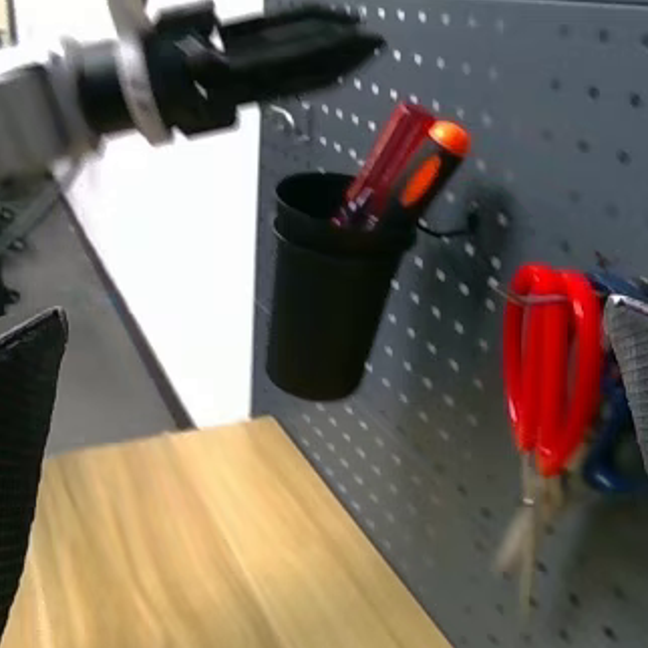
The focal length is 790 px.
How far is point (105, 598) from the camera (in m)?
0.527
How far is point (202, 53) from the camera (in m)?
0.360
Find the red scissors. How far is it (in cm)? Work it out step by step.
Position in the image: (552, 407)
Edge pixels: (553, 268), (553, 475)
Apparent size = 475 - 268 = 207 px
Real size ≈ 8.5 cm
Depth = focal length * real size / apparent size = 790 * 8.5 / 207 = 32.4 cm
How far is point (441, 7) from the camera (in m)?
0.439
